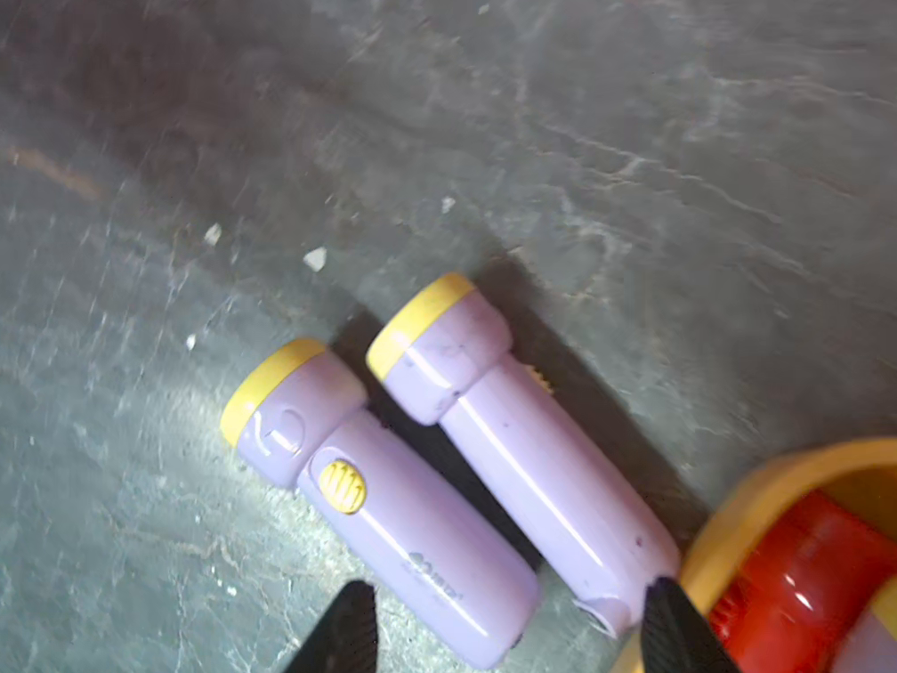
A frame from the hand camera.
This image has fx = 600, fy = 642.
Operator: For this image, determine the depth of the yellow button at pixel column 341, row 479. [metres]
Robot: approximately 0.198 metres
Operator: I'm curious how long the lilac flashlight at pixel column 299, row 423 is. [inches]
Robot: approximately 4.6 inches
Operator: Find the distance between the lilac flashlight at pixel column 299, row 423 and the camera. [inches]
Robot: approximately 7.8 inches
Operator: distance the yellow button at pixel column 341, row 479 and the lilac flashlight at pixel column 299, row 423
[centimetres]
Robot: approximately 2.2 centimetres
